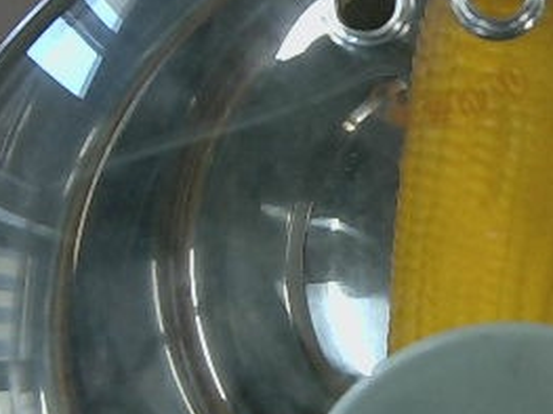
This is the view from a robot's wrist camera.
**Find which of the spot at pixel (x=202, y=246) and the spot at pixel (x=528, y=278) lies farther from the camera.**
the spot at pixel (x=202, y=246)

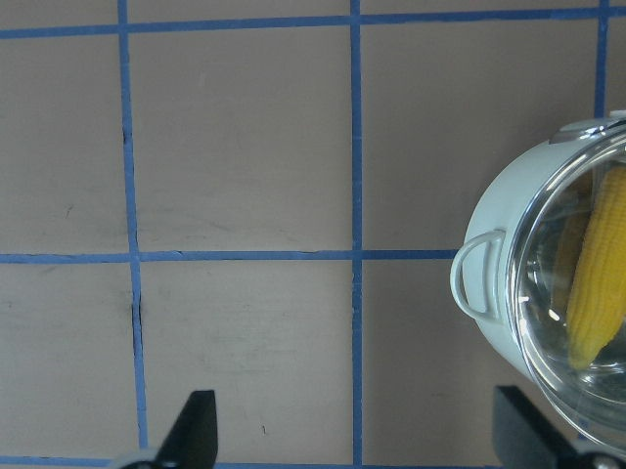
**Find which of the spot at pixel (x=19, y=99) and the corn at (x=602, y=275) lies farther from the camera.**
the spot at pixel (x=19, y=99)

